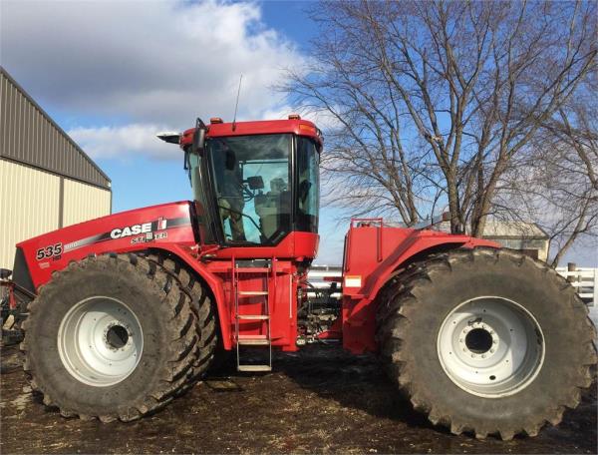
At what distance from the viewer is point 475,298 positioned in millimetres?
4129

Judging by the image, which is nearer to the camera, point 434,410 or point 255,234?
point 434,410

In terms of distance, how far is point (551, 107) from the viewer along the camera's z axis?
39.2 feet

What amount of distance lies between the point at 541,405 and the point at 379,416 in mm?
1302

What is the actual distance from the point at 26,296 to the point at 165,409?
232 centimetres

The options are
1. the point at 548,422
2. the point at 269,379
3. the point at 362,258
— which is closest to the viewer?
the point at 548,422

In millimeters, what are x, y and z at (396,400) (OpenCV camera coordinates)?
(920, 1638, 4824)

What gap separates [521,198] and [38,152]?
575 inches

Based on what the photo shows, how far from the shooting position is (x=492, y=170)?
1229 centimetres

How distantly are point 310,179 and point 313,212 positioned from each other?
15.0 inches

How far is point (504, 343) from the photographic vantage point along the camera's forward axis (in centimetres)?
429

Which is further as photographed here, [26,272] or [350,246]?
[26,272]

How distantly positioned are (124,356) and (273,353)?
8.74 ft

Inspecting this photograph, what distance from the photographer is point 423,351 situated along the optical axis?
13.3 ft

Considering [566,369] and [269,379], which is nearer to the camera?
[566,369]

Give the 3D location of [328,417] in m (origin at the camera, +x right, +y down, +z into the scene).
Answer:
(0.26, 1.66, 4.45)

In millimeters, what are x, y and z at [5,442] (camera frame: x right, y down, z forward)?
(-2312, 1692, 4012)

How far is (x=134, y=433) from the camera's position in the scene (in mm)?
4180

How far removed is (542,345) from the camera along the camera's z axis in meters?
4.06

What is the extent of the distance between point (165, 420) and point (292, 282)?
5.55 feet

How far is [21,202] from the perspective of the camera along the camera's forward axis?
1556 cm

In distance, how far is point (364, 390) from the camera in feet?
17.1

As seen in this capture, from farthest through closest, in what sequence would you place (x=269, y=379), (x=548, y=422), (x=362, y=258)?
(x=269, y=379) > (x=362, y=258) > (x=548, y=422)
